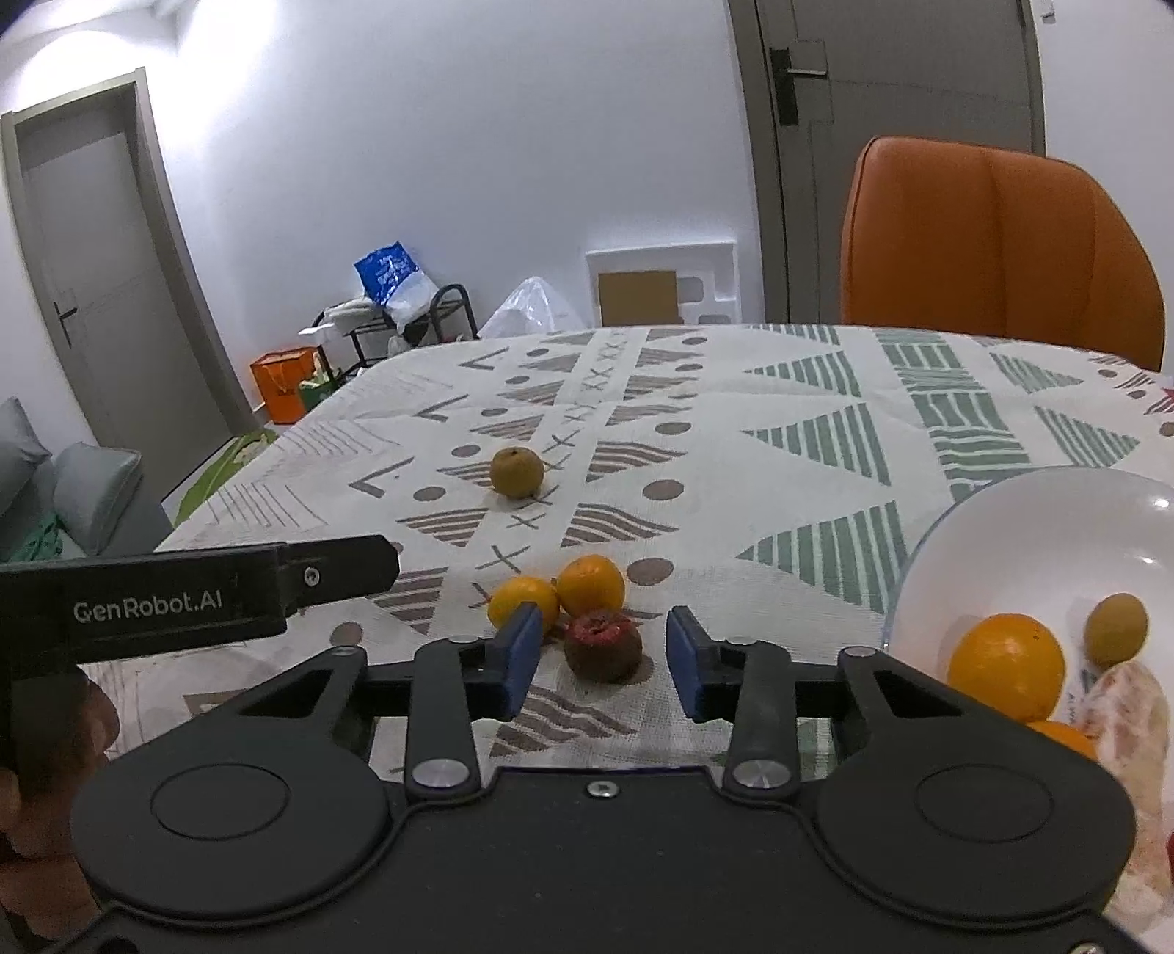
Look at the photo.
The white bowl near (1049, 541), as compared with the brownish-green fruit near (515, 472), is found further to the right in the image.
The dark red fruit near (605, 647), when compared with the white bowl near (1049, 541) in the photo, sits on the left.
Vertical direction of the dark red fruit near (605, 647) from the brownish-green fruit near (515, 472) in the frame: down
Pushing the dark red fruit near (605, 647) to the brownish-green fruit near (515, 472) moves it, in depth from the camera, farther
